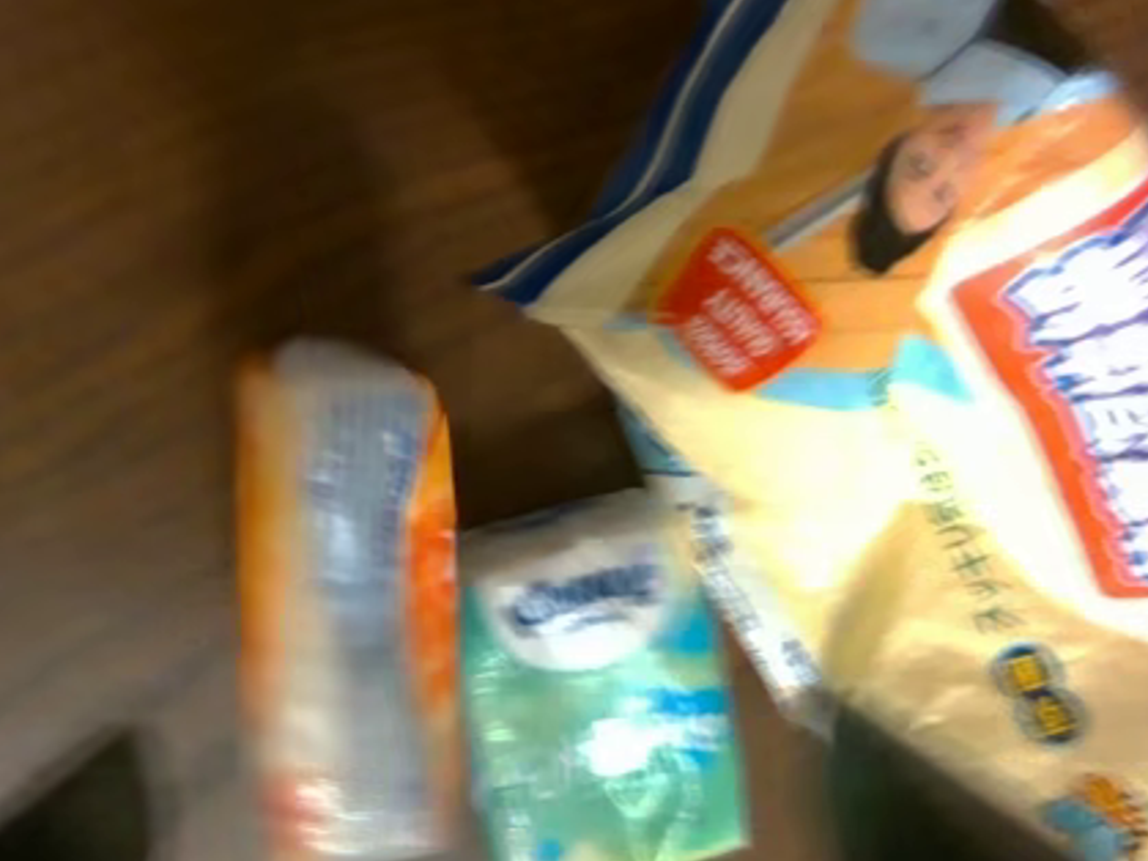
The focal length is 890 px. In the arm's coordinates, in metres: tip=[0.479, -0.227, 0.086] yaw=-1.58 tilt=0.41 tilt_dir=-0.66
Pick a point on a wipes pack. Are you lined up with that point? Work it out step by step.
Wipes pack: pixel (590, 656)
Spot straight below the gripper: (380, 638)
Gap right in the image ≈ 0.044 m
Gap up in the image ≈ -0.012 m
Image right, in the arm's axes = (cos(yaw), sin(yaw)) = (cos(-1.58), sin(-1.58)) = (-0.009, -1.000)
Image up, in the arm's axes = (-sin(yaw), cos(yaw)) = (1.000, -0.009)
Move = gap right * image right + gap up * image up = 0.044 * (-0.009, -1.000) + (-0.012) * (1.000, -0.009) = (-0.012, -0.044) m
Goal = tip + move = (0.479, -0.227) + (-0.012, -0.044) = (0.467, -0.271) m
Distance to move = sqrt((-0.012)^2 + (-0.044)^2) = 0.046 m
Lined up (within 0.02 m)? 0.046 >= 0.02, so no
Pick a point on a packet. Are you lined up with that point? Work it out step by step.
Packet: pixel (894, 289)
Spot straight below the gripper: (380, 638)
Gap right in the image ≈ 0.071 m
Gap up in the image ≈ 0.057 m
Image right, in the arm's axes = (cos(yaw), sin(yaw)) = (cos(-1.58), sin(-1.58)) = (-0.009, -1.000)
Image up, in the arm's axes = (-sin(yaw), cos(yaw)) = (1.000, -0.009)
Move = gap right * image right + gap up * image up = 0.071 * (-0.009, -1.000) + 0.057 * (1.000, -0.009) = (0.056, -0.072) m
Goal = tip + move = (0.479, -0.227) + (0.056, -0.072) = (0.535, -0.299) m
Distance to move = sqrt(0.056^2 + (-0.072)^2) = 0.091 m
Lined up (within 0.02 m)? 0.091 >= 0.02, so no
